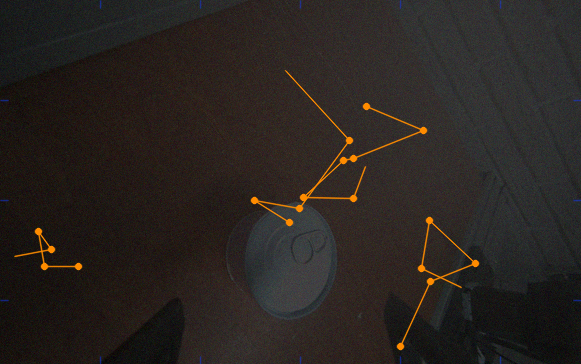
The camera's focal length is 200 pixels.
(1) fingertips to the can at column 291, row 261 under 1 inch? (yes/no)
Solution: No.
